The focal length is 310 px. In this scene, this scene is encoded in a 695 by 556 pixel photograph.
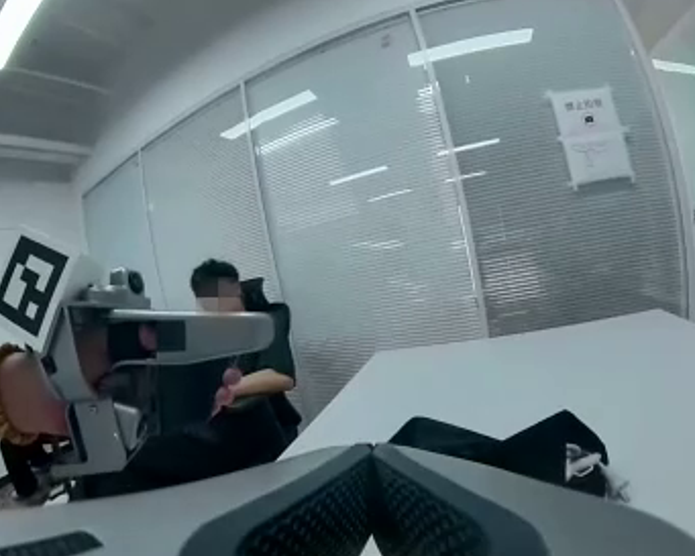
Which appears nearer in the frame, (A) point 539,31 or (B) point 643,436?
(B) point 643,436

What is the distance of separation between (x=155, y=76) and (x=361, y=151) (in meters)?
1.903

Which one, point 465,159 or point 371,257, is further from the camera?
point 371,257

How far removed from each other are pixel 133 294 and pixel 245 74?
201.5 cm

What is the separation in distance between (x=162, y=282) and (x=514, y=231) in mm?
2302

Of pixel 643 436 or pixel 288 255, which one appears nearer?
pixel 643 436

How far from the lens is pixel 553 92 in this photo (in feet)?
3.734

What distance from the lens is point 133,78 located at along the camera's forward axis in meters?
2.129

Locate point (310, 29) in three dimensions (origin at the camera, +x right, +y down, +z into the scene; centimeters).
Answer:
(-23.9, -144.0, 154.5)

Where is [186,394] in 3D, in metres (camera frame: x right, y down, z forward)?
(-0.119, 0.082, 0.204)

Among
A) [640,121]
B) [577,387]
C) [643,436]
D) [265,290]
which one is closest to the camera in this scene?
[643,436]

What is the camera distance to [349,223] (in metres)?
1.572

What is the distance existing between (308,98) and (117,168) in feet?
6.036

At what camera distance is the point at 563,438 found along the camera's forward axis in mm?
273

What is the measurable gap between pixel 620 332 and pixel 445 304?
0.838 metres

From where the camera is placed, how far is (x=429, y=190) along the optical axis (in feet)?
4.638

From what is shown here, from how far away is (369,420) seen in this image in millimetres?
582

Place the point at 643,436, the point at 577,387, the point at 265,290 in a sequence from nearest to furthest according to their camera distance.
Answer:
the point at 643,436, the point at 577,387, the point at 265,290

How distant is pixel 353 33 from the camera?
1.459 m

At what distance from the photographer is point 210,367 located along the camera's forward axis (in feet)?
0.694

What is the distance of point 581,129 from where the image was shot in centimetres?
111.0

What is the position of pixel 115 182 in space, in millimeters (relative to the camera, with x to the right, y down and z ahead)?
(-1964, -825, 2280)

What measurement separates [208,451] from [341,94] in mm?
1702
